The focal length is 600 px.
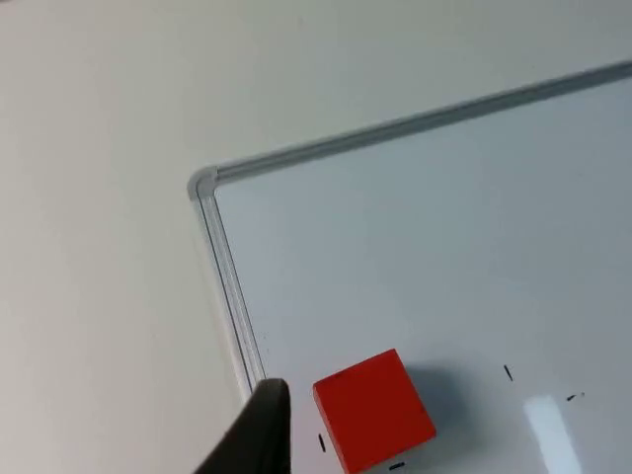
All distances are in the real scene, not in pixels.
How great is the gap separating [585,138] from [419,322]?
19.9 cm

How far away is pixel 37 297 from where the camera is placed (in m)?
0.392

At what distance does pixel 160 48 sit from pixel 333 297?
261 mm

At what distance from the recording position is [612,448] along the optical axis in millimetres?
354

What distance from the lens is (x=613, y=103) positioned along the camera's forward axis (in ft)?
1.552

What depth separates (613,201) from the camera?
1.412 feet

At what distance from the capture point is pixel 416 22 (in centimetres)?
51.8

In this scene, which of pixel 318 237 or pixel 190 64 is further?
pixel 190 64

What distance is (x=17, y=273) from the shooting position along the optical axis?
1.313 feet

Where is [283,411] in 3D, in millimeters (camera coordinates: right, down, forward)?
(-6, 26, 99)

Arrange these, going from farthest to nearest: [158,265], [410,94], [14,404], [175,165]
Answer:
[410,94], [175,165], [158,265], [14,404]

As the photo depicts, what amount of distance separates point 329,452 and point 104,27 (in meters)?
0.387

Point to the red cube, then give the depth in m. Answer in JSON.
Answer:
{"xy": [373, 411], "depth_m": 0.309}

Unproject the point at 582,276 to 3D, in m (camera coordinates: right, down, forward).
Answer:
(0.173, 0.019, 0.403)

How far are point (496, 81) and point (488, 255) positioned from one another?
160 millimetres

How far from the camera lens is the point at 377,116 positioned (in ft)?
1.537

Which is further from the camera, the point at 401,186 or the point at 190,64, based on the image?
the point at 190,64

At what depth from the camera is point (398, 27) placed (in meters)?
0.515
